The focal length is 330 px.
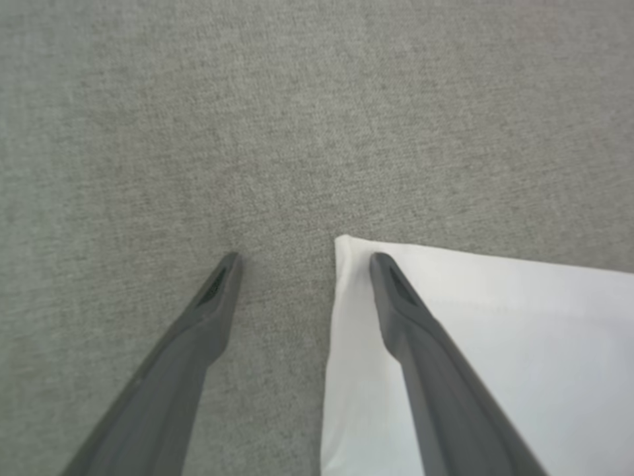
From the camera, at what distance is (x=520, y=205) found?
13.4cm

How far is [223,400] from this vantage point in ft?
0.376

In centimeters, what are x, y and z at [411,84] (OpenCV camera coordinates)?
(3.7, -6.1, 12.6)

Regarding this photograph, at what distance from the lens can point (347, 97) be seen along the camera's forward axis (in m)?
0.122

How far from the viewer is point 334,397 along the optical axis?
4.72 inches

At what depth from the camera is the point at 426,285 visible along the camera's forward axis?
12.6 centimetres

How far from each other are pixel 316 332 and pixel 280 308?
16 mm

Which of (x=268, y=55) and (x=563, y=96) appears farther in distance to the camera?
(x=563, y=96)

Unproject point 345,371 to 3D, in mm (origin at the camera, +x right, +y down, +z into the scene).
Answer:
(10, 49, 120)

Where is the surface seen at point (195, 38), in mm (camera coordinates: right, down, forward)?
(-44, -73, 112)

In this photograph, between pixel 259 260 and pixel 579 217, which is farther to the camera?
pixel 579 217

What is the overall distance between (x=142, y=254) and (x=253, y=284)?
0.132ft

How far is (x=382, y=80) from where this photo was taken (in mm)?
124

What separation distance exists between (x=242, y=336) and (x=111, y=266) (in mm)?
51

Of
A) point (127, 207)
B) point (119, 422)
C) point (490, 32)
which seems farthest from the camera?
point (490, 32)

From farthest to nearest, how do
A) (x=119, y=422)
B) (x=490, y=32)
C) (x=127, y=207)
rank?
(x=490, y=32), (x=127, y=207), (x=119, y=422)

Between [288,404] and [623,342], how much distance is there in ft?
0.464

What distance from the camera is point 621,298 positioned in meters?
0.136

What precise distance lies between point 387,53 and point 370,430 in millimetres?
144

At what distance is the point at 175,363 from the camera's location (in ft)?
0.217

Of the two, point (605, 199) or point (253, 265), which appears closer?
point (253, 265)

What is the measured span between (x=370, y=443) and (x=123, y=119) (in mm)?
148

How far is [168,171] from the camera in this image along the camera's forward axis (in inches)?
4.36
